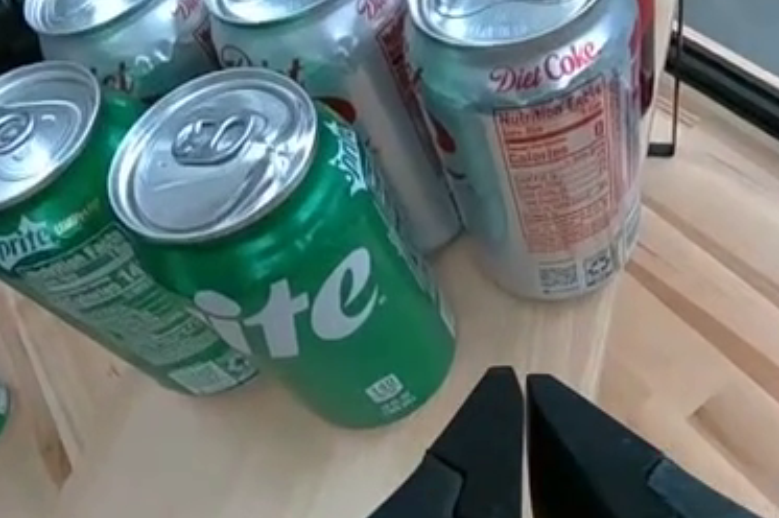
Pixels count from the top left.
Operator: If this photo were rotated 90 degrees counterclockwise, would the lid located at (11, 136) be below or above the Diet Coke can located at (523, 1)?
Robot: below
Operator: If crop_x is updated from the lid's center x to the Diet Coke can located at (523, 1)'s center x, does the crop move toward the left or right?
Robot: right
